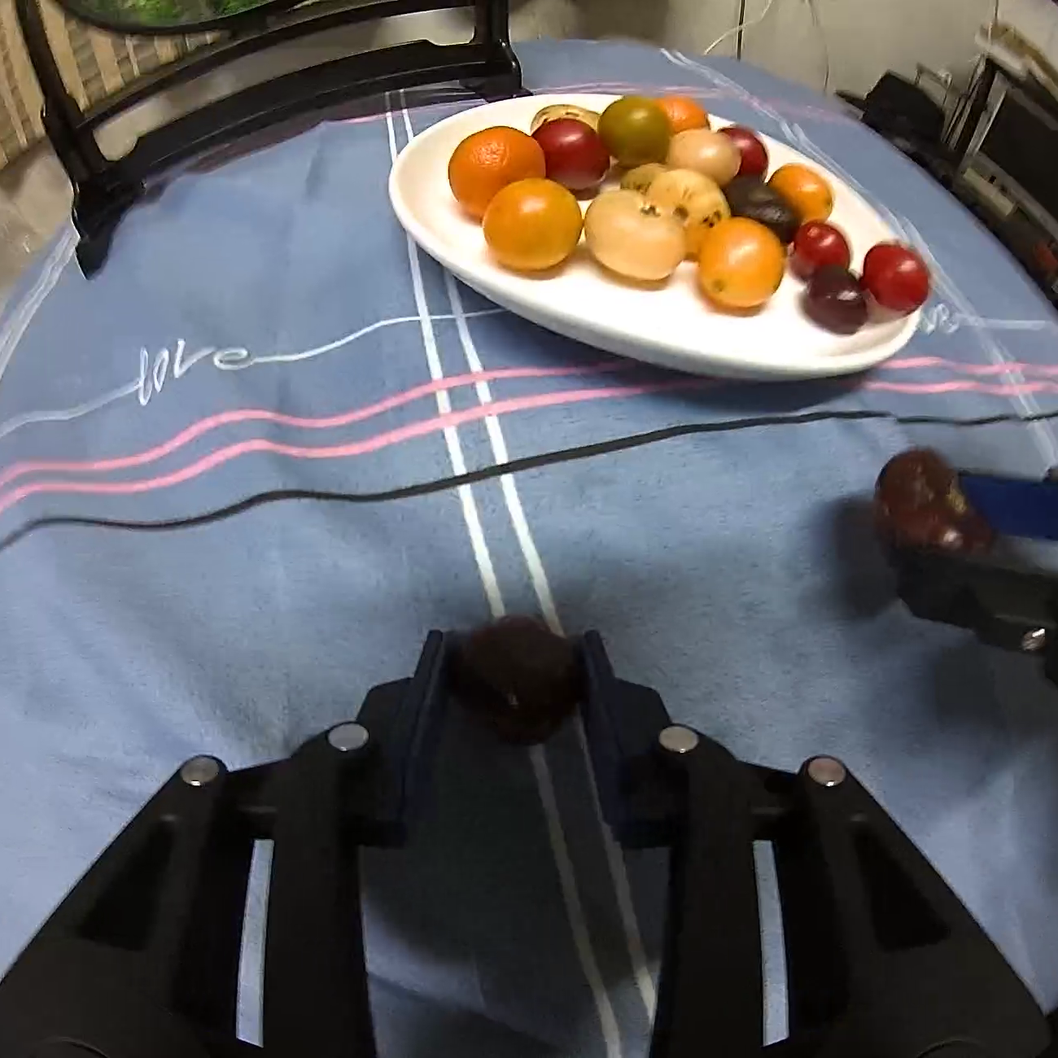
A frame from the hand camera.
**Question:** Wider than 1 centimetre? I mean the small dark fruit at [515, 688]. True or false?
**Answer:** True.

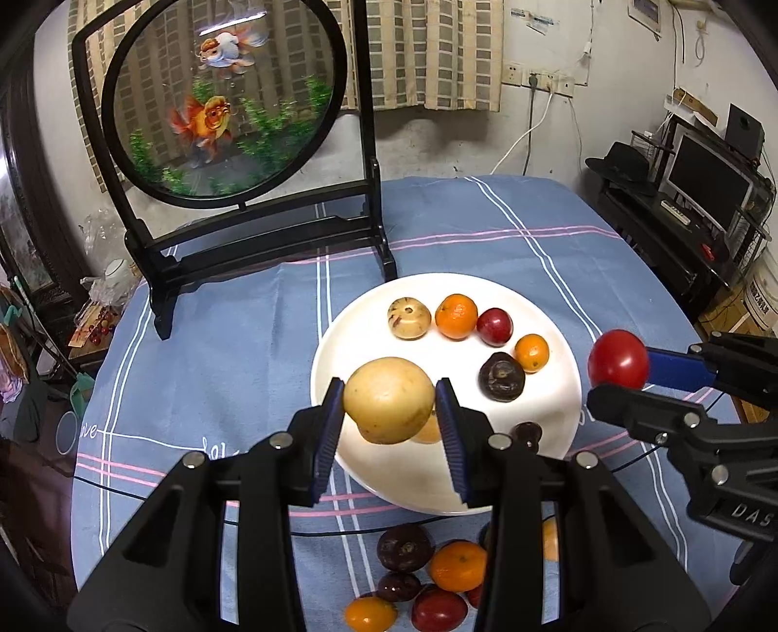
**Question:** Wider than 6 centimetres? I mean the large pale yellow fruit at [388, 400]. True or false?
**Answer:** False.

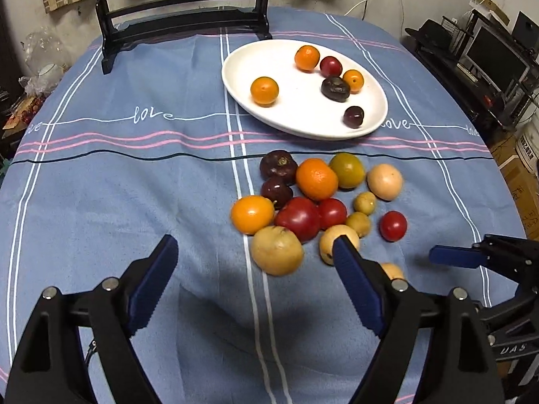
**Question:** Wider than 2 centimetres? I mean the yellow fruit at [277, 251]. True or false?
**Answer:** True.

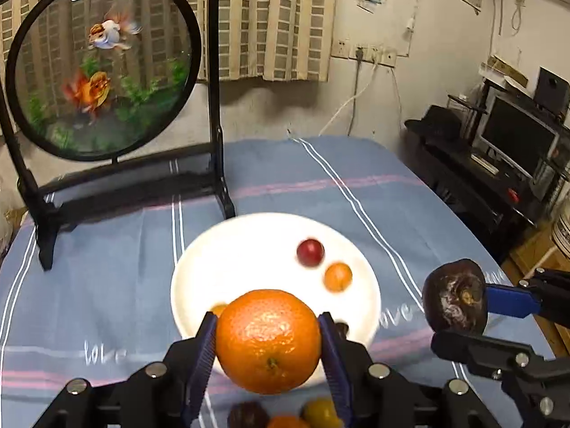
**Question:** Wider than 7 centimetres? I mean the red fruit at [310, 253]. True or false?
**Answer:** False.

